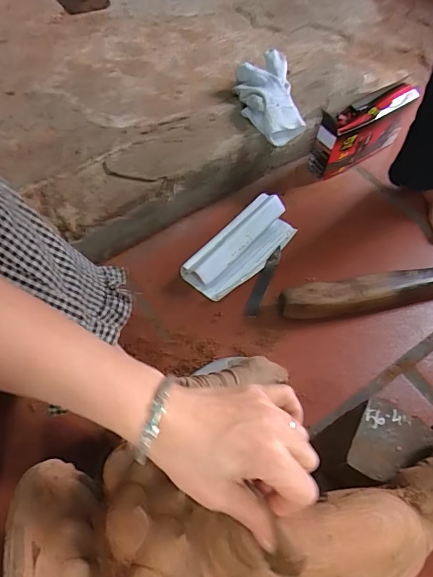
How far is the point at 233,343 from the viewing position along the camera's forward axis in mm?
597

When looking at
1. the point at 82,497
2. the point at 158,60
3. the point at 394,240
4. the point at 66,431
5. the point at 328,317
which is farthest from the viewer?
the point at 158,60

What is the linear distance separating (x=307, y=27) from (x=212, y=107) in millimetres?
684

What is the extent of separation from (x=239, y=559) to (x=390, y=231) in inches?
24.81

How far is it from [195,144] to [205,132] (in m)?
0.039

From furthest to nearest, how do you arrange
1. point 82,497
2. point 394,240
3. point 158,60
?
point 158,60 > point 394,240 > point 82,497

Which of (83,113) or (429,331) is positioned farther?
(83,113)

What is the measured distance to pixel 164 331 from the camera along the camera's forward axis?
0.592m

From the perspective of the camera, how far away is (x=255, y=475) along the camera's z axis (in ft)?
0.820

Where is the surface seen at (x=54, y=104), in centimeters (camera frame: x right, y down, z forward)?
(-31.4, -35.7, 79.2)

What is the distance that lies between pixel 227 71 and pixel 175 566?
99.6 centimetres

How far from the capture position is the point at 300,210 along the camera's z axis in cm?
75.5

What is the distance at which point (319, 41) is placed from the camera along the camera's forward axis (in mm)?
1127

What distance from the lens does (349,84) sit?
855 mm

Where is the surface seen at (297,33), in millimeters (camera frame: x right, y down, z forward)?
(236, -742, 1189)

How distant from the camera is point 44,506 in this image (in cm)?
29.8

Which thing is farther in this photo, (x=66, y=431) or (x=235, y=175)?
(x=235, y=175)

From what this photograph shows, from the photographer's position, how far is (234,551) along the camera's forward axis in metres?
0.279

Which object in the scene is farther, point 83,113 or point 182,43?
point 182,43

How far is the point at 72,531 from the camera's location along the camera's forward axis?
29.1 cm

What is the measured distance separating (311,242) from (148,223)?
0.927ft

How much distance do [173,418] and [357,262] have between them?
538mm

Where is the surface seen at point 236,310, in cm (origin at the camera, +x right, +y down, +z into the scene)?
(3.1, 3.3, 62.5)
